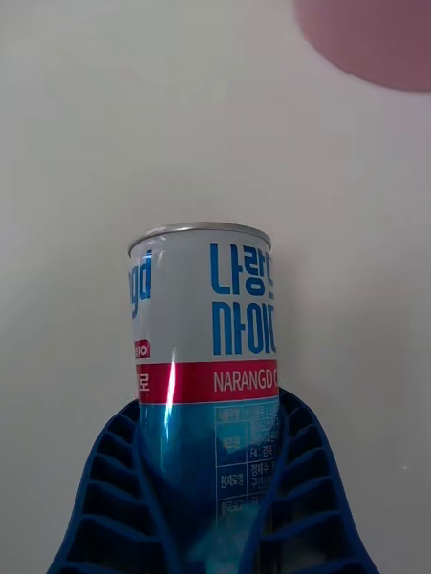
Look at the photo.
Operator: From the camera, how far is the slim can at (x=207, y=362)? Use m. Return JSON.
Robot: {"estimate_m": 0.108}
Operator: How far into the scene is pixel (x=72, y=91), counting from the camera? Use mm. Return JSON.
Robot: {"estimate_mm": 229}
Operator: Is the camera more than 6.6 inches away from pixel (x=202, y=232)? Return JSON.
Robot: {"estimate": false}
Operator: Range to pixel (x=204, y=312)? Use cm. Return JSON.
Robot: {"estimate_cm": 11.0}
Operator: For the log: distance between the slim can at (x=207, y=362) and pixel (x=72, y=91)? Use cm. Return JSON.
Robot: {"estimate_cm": 20.6}
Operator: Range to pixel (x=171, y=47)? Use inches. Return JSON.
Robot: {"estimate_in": 9.1}
